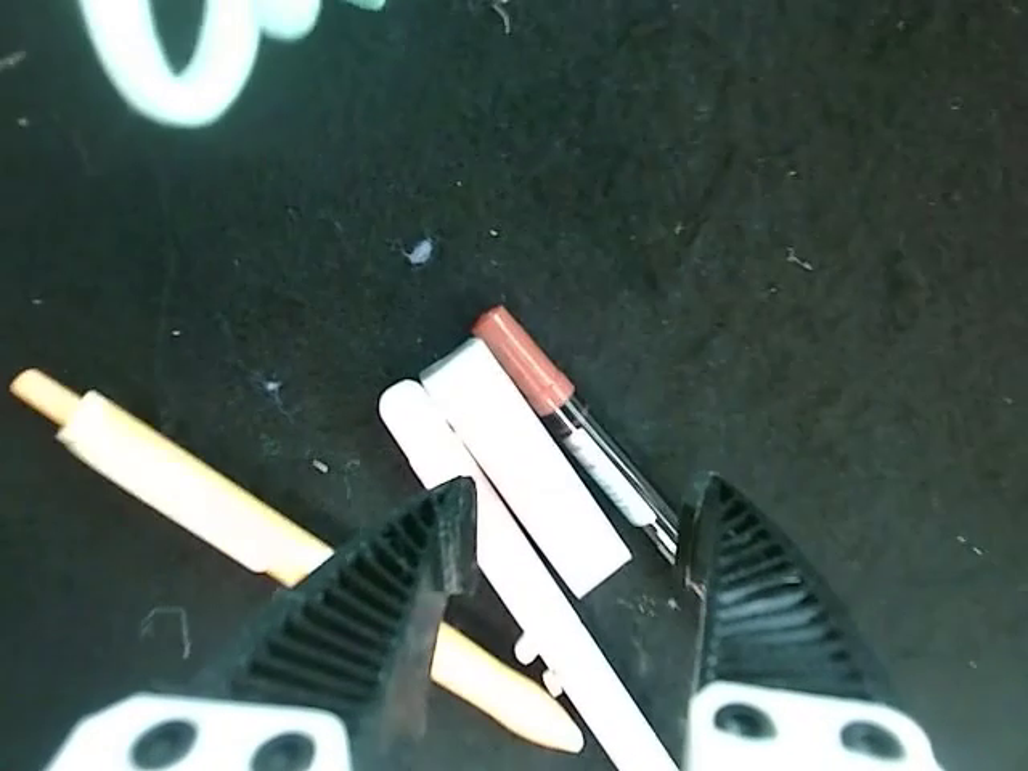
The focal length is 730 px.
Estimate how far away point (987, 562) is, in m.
0.225
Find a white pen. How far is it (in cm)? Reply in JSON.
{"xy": [514, 569], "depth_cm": 17.2}
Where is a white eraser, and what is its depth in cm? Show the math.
Position in the image: (522, 473)
Edges: (450, 357), (606, 579)
Size in the image = sqrt((606 - 450)**2 + (579 - 357)**2) = 271 px
Actual size ~ 6.6 cm
Depth = focal length * actual size / size in the image = 730 * 6.6 / 271 = 17.8 cm
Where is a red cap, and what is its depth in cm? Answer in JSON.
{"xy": [527, 354], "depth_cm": 17.2}
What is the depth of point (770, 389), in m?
0.201
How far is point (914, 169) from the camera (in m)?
0.208
